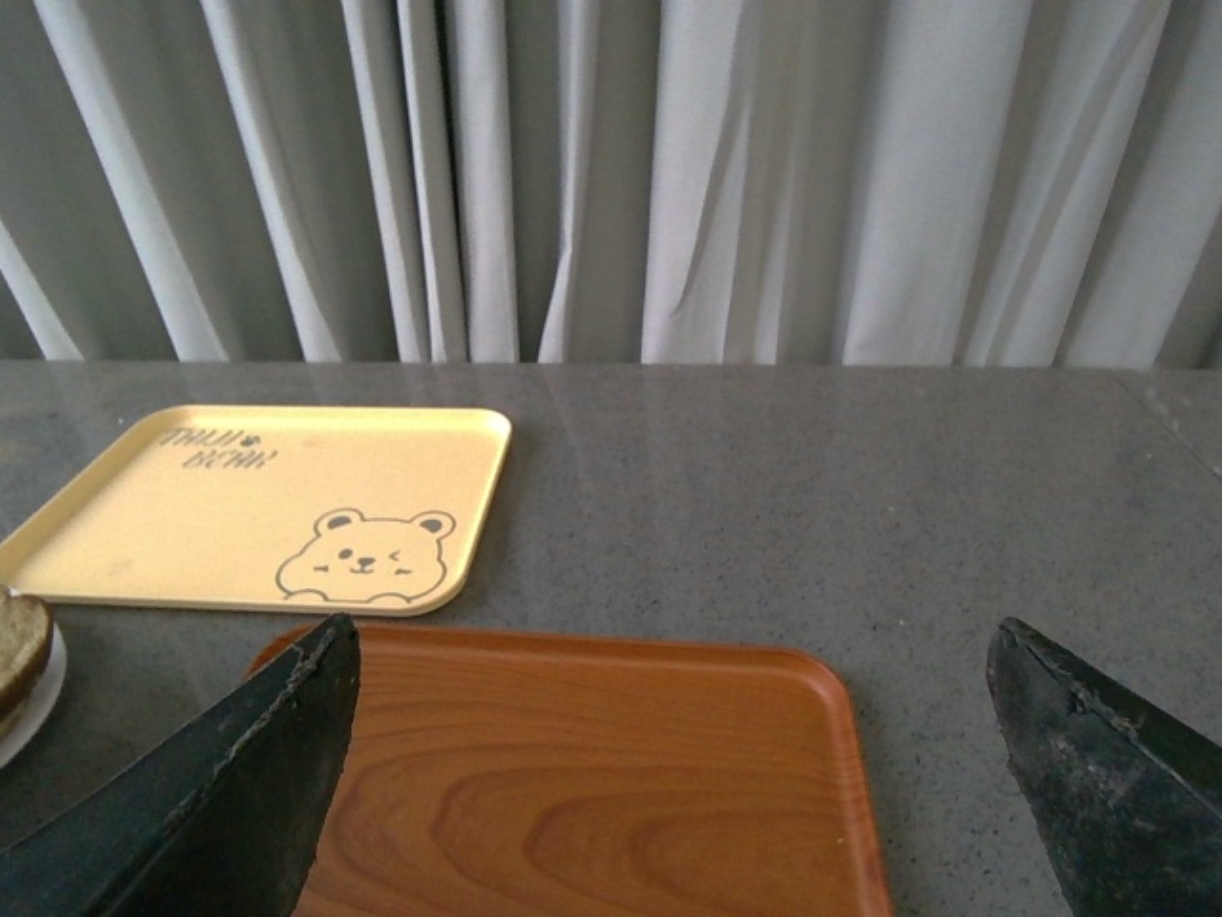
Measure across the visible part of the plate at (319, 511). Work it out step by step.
Physical size ≈ 31.1 cm
Edge pixels: (43, 507), (486, 513)
Size in the image = √((486 - 43)² + (513 - 507)²) = 443 px
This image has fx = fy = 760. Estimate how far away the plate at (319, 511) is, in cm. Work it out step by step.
Depth = focal length × physical size / size in the image = 760 × 31.1 / 443 = 53.4 cm
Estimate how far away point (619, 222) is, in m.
0.65
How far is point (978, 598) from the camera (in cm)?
44.4
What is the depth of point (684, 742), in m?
0.36
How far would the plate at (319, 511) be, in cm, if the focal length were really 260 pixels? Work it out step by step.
Depth = focal length × physical size / size in the image = 260 × 31.1 / 443 = 18.3 cm
